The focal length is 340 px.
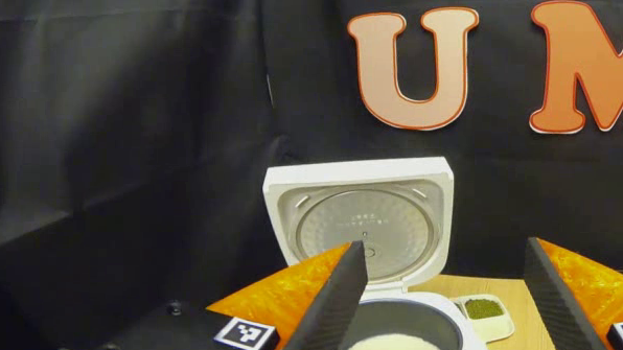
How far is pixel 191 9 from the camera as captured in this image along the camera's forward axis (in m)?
0.715

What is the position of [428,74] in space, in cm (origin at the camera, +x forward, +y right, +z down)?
(68.1, 25.5, -25.5)

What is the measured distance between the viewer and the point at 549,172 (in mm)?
564

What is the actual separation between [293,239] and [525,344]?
1.498 ft

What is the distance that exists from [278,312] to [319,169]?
1.012 feet

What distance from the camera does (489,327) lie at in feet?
1.722

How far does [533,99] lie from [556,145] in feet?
0.400

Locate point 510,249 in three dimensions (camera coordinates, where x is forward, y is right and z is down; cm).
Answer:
(68.1, 44.9, 22.4)

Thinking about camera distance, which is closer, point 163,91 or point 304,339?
point 304,339

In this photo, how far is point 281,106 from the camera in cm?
101.3

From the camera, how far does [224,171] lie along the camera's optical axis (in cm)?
89.2

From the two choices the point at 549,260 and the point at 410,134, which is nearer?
the point at 549,260

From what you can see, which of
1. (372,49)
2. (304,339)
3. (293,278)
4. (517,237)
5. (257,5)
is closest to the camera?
(304,339)

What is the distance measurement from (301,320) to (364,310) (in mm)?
461

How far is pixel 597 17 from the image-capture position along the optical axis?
1.264 ft

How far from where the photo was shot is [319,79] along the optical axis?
0.918m

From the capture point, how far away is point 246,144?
950 mm

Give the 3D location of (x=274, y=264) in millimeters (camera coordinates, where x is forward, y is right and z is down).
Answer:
(1056, -139, 327)

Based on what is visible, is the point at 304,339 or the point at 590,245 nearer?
the point at 304,339

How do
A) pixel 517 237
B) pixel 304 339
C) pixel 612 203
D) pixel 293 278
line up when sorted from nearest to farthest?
pixel 304 339 < pixel 293 278 < pixel 612 203 < pixel 517 237

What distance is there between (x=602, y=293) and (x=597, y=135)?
0.618 m

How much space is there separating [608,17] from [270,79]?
0.925 m

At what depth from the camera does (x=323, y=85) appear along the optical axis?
0.919m
